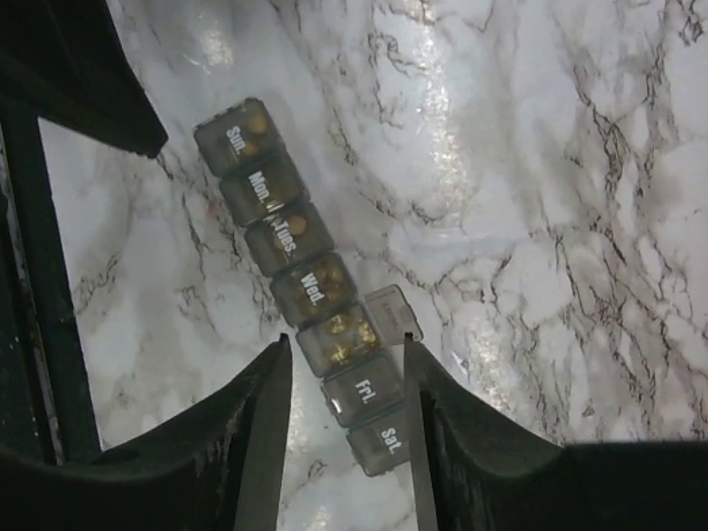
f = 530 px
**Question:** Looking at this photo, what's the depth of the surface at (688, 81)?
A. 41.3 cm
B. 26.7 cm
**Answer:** B

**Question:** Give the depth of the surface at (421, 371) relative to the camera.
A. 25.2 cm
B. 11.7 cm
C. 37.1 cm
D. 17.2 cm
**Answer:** B

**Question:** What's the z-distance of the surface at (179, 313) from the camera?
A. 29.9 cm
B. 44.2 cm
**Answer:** A

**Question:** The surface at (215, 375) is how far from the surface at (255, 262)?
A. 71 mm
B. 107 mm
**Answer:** A

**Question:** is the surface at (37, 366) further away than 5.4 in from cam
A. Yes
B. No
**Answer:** A

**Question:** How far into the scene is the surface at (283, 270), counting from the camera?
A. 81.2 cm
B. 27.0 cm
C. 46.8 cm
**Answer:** B

